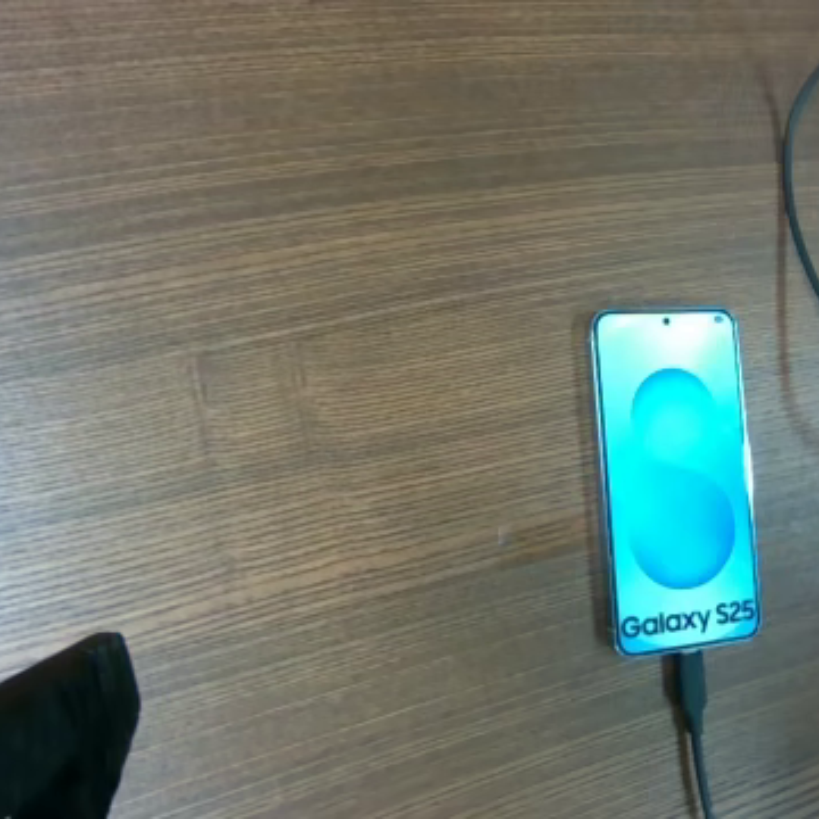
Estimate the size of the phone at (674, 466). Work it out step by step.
Physical size ≈ 14.5 cm
Endpoints: (663, 311), (688, 649)
Apparent size = √((688 − 663)² + (649 − 311)²) = 339 px
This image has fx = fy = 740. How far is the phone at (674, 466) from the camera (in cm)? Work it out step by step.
Depth = focal length × physical size / apparent size = 740 × 14.5 / 339 = 31.7 cm
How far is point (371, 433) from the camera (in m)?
0.292
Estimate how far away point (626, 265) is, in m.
0.329
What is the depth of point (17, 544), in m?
0.254
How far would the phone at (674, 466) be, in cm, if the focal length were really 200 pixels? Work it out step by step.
Depth = focal length × physical size / apparent size = 200 × 14.5 / 339 = 8.6 cm
